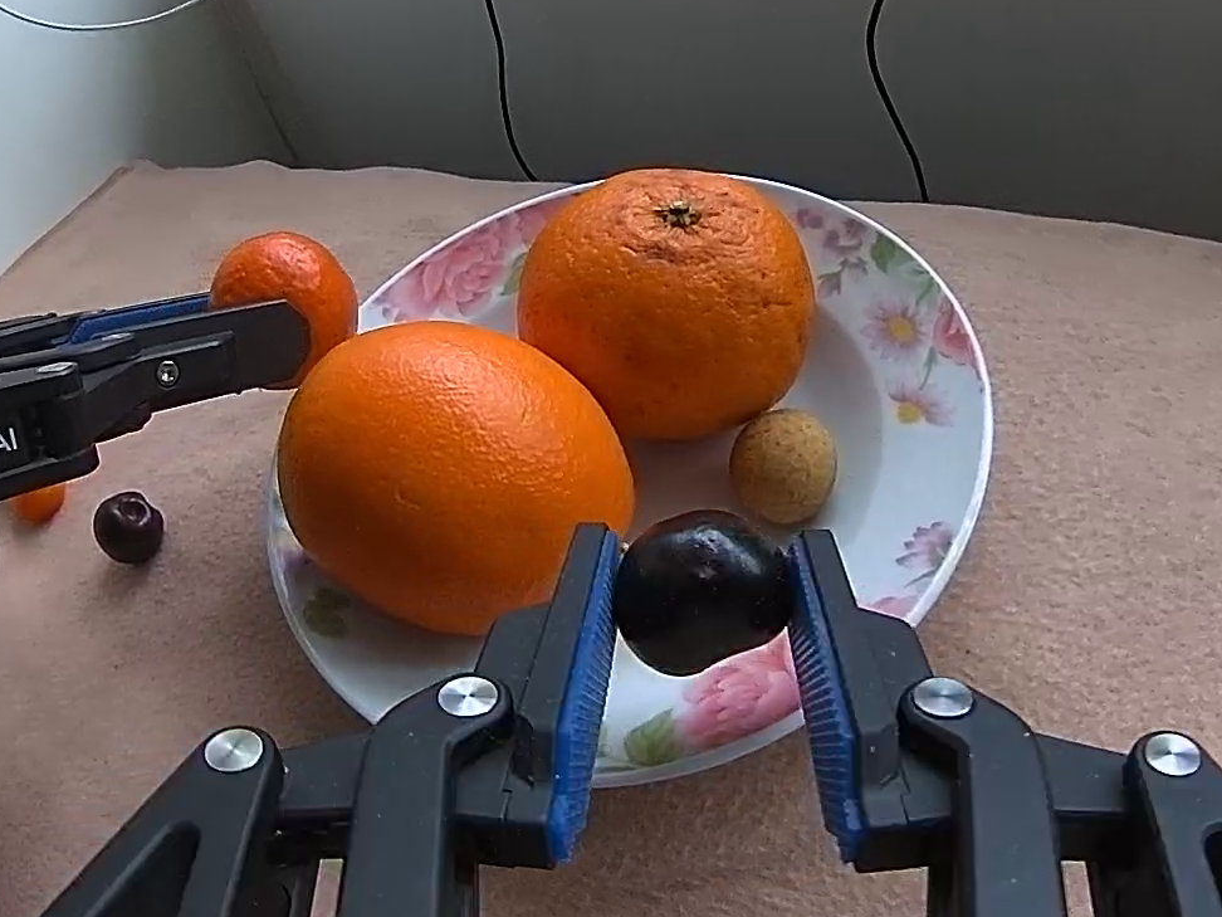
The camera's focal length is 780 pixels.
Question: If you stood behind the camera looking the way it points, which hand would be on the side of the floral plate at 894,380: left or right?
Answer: right

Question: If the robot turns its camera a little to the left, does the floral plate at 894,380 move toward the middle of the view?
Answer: no

